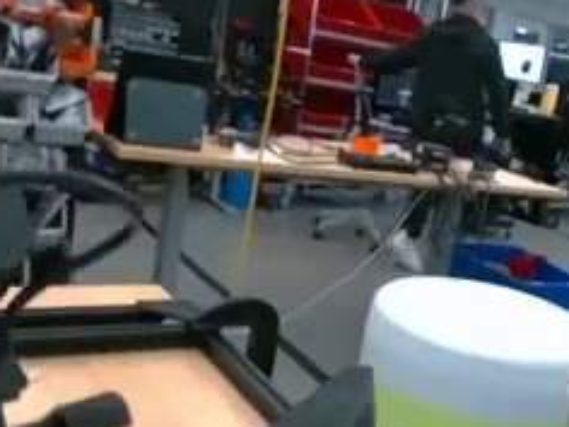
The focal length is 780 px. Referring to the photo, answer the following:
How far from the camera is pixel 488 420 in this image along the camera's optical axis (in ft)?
0.993

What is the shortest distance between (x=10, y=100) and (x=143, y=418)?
5.627ft

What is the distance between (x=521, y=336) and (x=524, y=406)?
3.2 cm

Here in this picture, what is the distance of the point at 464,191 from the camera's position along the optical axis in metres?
2.824

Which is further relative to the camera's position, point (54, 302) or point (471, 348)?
point (54, 302)

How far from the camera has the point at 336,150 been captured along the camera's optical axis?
9.492ft

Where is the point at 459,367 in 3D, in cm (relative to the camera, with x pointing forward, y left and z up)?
(30.4, -7.0, -6.2)

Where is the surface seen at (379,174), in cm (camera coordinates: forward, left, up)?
(268.4, -33.5, 13.2)

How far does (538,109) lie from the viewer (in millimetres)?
5290

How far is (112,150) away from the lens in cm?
231.7

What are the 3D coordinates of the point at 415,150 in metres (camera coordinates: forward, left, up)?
(3.102, -0.533, 0.250)

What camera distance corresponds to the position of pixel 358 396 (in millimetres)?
91

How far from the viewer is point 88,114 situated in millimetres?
2319

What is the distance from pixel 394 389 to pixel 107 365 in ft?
1.497

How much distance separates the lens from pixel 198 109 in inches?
94.23

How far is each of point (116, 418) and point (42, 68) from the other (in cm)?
195.0

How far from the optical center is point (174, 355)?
761 mm

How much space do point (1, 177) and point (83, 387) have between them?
0.363 metres

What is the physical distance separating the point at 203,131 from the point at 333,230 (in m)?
2.534
